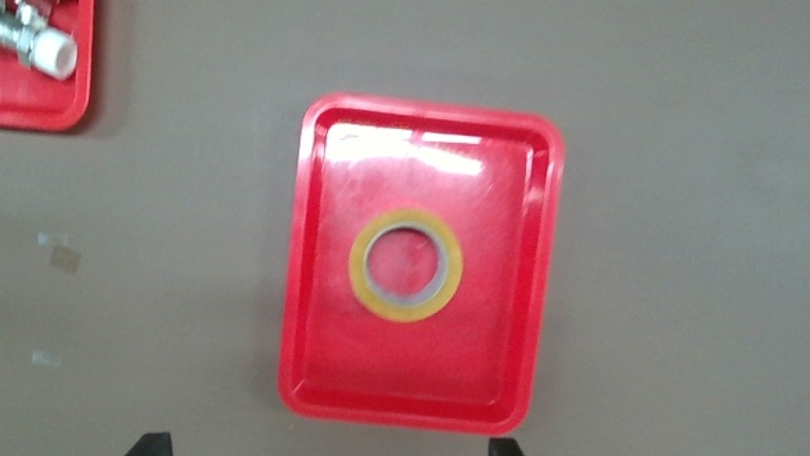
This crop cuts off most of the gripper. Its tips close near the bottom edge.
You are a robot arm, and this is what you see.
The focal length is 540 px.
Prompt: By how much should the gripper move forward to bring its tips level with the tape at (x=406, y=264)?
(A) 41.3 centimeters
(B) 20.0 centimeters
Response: (A) 41.3 centimeters

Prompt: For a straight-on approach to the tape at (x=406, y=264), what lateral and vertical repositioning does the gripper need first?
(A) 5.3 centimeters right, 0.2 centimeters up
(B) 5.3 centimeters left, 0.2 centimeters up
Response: (A) 5.3 centimeters right, 0.2 centimeters up

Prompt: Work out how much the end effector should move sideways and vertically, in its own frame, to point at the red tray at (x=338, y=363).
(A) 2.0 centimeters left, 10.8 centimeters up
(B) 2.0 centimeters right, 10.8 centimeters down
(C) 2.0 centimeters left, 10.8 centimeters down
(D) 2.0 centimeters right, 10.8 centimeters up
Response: (C) 2.0 centimeters left, 10.8 centimeters down

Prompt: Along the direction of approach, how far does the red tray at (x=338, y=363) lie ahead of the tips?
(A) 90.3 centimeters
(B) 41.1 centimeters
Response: (B) 41.1 centimeters

